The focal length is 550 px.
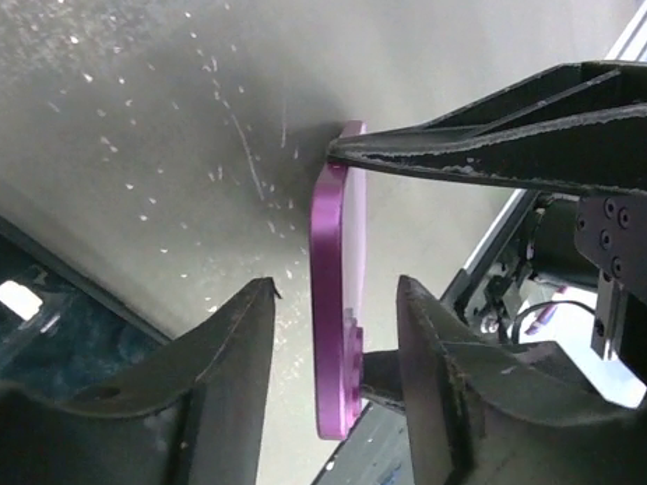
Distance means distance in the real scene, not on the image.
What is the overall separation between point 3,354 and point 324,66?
16.5 cm

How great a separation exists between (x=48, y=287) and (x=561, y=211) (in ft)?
1.109

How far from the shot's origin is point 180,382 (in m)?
0.080

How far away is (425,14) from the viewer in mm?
278

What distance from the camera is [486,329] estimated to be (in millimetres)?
393

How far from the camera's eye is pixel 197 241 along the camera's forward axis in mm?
215

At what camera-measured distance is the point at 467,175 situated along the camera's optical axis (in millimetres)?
130

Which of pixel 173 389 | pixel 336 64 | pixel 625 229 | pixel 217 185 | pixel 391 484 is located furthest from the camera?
pixel 391 484

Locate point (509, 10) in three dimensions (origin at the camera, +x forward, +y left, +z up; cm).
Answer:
(33.4, -11.7, 14.6)

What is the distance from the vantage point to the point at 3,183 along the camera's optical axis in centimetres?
16.2

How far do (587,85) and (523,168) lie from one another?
4.0cm

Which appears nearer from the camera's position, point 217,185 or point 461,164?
point 461,164

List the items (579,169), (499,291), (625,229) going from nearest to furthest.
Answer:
(579,169) → (625,229) → (499,291)

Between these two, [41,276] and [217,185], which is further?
[217,185]

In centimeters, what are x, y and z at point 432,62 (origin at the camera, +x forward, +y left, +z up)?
(29.1, -5.9, 9.8)

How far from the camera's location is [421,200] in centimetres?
31.5

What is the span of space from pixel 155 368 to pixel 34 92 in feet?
0.378

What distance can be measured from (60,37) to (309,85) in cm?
10.4

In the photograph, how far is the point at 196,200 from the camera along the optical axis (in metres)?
0.210

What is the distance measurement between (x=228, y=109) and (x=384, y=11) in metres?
0.100

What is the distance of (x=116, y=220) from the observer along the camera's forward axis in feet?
0.621

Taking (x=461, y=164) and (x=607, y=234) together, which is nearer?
(x=461, y=164)

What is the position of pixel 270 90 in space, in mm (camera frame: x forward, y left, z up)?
(221, 22, 62)
